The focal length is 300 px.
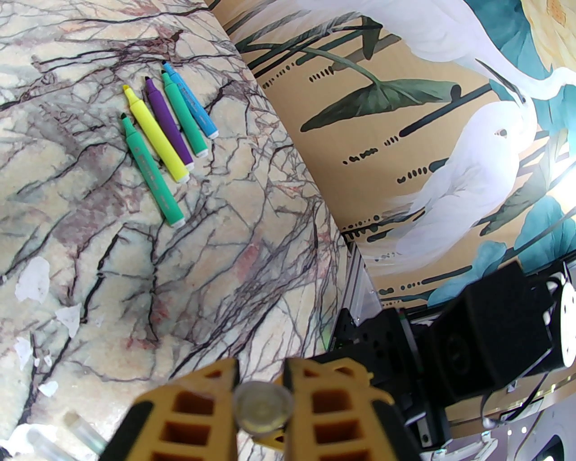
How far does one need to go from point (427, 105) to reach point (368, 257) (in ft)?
1.278

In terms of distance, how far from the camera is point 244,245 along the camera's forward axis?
0.354 m

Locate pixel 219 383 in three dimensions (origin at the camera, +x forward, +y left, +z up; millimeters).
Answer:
(71, 11, -43)

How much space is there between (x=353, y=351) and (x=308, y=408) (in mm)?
92

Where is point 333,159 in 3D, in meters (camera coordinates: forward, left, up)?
(0.628, -0.155, 0.133)

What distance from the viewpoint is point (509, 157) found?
461 millimetres

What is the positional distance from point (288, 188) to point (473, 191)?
42.7 cm

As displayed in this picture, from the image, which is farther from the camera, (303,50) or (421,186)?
(421,186)

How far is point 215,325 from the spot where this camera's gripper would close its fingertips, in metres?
0.198

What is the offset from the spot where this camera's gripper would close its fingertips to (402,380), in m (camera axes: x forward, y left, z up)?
(0.037, -0.081, -0.039)

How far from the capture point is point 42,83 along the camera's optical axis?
0.187 meters

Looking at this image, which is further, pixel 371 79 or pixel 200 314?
pixel 371 79

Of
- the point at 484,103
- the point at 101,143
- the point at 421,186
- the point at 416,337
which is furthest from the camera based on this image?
the point at 421,186

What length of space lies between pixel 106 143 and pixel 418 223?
0.633m

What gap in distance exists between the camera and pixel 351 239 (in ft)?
2.298

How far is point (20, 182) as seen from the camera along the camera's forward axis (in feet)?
0.528

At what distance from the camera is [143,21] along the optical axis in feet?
1.044

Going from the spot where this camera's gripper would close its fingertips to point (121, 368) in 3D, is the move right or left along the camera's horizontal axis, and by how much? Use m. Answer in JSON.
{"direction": "left", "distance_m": 0.099}

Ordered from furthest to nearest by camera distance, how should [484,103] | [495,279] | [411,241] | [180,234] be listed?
[411,241], [484,103], [180,234], [495,279]

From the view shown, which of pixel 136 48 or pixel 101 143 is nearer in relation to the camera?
pixel 101 143

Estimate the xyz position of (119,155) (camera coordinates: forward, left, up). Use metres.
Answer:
(0.246, 0.129, 0.060)

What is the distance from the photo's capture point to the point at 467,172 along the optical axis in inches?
20.56

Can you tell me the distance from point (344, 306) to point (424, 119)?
40.5 cm

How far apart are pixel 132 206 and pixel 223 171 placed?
0.146m

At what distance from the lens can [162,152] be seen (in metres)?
0.279

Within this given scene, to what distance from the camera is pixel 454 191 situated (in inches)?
21.73

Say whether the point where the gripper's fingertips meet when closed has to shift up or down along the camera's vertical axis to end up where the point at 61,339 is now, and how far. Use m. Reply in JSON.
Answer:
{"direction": "down", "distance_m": 0.035}
